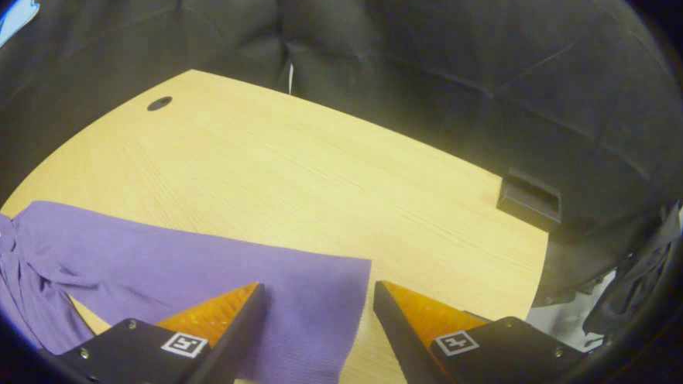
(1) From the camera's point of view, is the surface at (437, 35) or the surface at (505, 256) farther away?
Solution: the surface at (437, 35)
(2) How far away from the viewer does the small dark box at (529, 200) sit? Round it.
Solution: around 0.19 m
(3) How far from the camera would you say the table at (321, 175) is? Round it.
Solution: around 0.23 m
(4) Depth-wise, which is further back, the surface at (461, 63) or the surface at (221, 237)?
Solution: the surface at (461, 63)
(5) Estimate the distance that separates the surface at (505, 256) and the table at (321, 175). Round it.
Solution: around 0.19 m
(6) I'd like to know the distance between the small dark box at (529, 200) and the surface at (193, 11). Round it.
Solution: around 0.70 m
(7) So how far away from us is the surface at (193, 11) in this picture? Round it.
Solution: around 0.33 m
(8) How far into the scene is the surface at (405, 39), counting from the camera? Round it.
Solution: around 0.39 m
